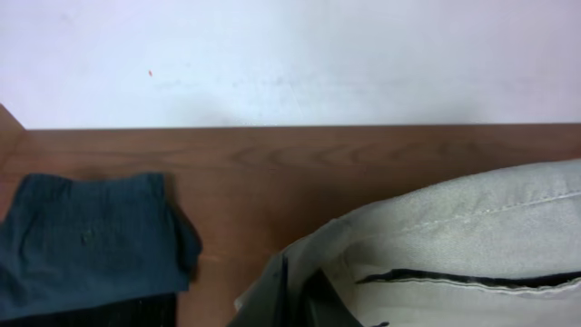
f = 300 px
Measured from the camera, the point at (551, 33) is 620 mm away.
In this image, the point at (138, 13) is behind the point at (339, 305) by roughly 457 mm.
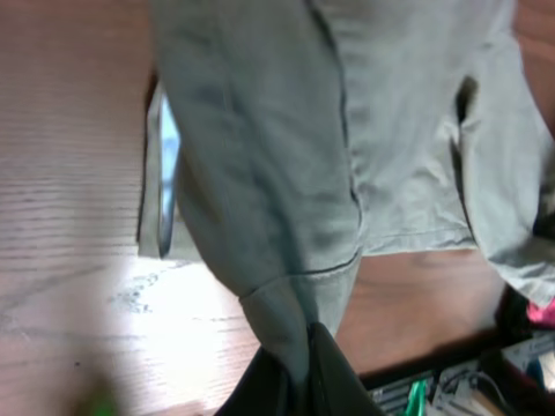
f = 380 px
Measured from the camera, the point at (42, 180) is 254 mm away.
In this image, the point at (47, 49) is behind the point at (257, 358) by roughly 155 mm.
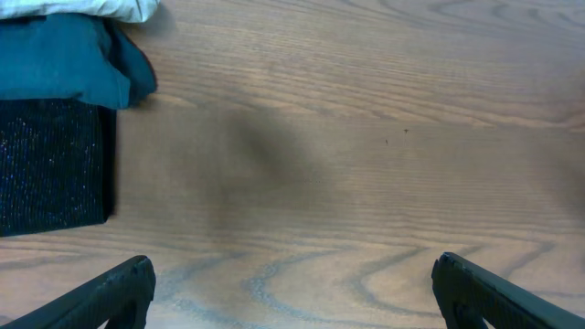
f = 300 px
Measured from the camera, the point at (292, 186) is 362 mm away.
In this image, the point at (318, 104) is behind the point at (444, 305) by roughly 324 mm.
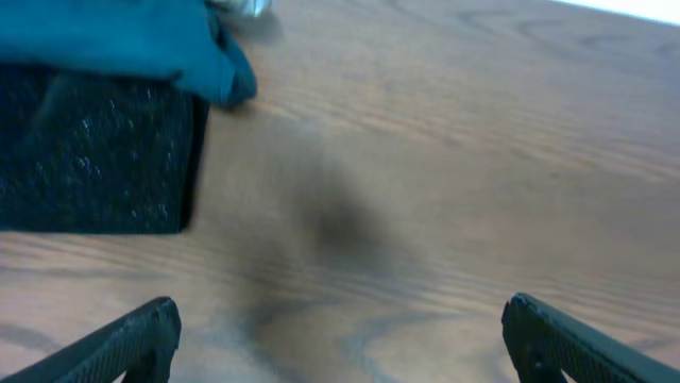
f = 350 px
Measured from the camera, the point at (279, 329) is 268 mm away.
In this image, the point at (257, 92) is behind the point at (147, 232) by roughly 120 mm.
